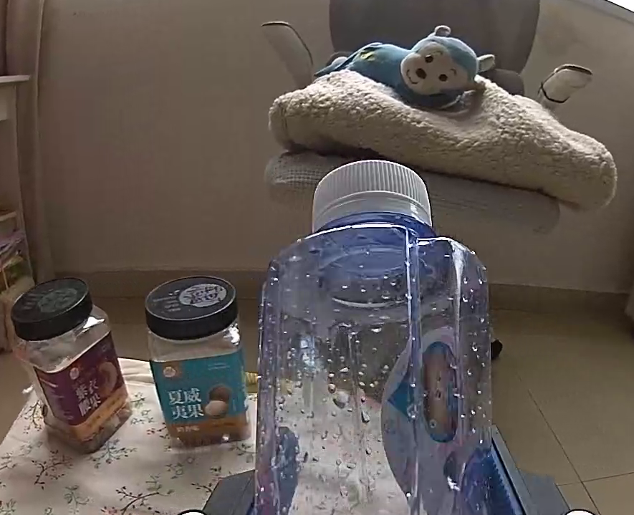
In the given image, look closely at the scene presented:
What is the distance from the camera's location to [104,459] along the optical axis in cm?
39.9

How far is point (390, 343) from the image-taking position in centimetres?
9.1

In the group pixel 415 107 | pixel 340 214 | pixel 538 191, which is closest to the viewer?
pixel 340 214

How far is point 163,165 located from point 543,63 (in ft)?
3.756

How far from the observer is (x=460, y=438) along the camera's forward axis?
84mm

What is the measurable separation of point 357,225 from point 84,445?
1.461ft

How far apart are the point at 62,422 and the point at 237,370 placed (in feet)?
0.683

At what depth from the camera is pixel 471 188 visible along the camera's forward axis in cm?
61.0

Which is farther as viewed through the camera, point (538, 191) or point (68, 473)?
point (538, 191)

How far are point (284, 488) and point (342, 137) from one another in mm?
607

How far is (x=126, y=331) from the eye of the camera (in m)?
1.164

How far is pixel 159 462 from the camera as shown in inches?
15.88

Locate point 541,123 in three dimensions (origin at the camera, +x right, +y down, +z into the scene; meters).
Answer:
(0.325, -0.214, 0.582)

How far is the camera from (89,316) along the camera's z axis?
40.7cm

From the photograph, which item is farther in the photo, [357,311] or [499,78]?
[499,78]

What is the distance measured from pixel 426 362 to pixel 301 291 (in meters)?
0.033

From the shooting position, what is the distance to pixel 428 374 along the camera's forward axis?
0.088 meters

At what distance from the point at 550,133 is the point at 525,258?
0.838 m

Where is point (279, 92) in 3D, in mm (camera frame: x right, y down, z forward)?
(-115, -457, 1161)

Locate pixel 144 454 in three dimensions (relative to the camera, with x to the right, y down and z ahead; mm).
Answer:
(-191, 198, 411)

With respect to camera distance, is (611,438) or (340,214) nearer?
(340,214)

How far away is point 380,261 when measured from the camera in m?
0.101

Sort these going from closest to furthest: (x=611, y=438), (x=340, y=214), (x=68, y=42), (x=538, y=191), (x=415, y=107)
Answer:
(x=340, y=214)
(x=538, y=191)
(x=415, y=107)
(x=611, y=438)
(x=68, y=42)
